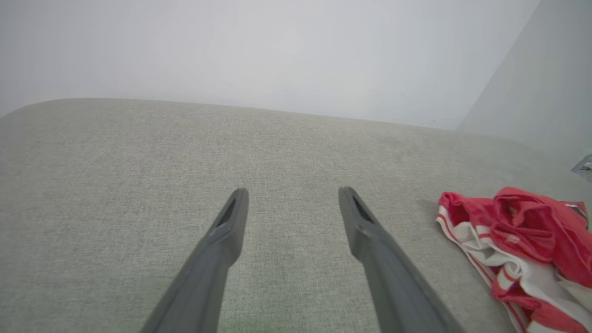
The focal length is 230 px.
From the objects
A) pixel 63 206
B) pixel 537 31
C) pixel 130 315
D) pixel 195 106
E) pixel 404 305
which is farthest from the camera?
pixel 537 31

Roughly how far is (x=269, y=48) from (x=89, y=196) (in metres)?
0.42

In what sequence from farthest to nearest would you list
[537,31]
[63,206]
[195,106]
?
[537,31] → [195,106] → [63,206]

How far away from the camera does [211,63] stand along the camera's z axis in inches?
19.07

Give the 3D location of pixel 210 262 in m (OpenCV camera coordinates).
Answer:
(-0.025, 0.031, 0.069)

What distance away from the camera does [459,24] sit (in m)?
0.53

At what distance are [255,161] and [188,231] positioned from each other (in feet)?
0.35

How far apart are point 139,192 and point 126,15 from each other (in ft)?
1.28

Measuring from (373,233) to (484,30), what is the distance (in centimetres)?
75.1

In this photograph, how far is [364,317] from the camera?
157mm

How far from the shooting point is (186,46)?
1.493 feet

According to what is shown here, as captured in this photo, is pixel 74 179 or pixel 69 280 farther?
pixel 74 179

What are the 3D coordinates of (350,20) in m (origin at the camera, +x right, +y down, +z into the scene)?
(0.122, -0.299, 0.484)

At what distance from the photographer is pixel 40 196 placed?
7.52 inches

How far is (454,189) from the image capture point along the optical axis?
0.28 meters

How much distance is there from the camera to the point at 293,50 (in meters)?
0.50

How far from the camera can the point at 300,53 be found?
0.51 m

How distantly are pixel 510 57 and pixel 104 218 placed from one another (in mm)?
938

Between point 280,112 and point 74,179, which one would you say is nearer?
point 74,179

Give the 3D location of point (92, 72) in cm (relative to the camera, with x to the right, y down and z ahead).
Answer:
(-40.6, -17.7, 44.7)

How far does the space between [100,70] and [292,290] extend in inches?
21.85

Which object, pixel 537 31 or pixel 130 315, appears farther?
pixel 537 31

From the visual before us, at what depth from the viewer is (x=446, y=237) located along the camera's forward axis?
219 millimetres
